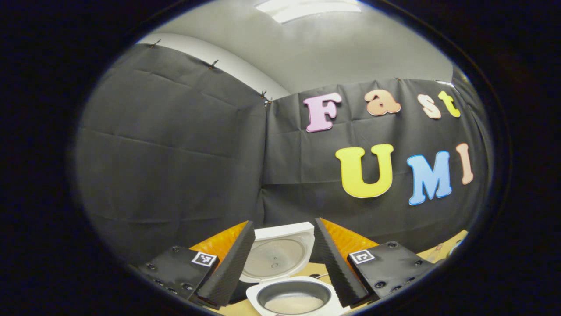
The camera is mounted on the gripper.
<question>Need depth of the point at (395, 164) from the camera. [mm] A rough figure will do.</question>
<answer>Roughly 596 millimetres.</answer>
<question>Need depth of the point at (265, 161) from the camera. [mm] A rough figure will do.</question>
<answer>Roughly 1067 millimetres.</answer>
<question>Need depth of the point at (289, 61) from the camera. [mm] A rough figure will do.</question>
<answer>Roughly 1905 millimetres.</answer>
<question>Need depth of the point at (162, 170) from the camera. [mm] A rough figure will do.</question>
<answer>Roughly 481 millimetres.</answer>
<question>Need depth of the point at (196, 239) from the camera. [mm] A rough figure will do.</question>
<answer>Roughly 540 millimetres.</answer>
<question>Need depth of the point at (201, 180) from the camera. [mm] A rough figure will do.</question>
<answer>Roughly 667 millimetres.</answer>
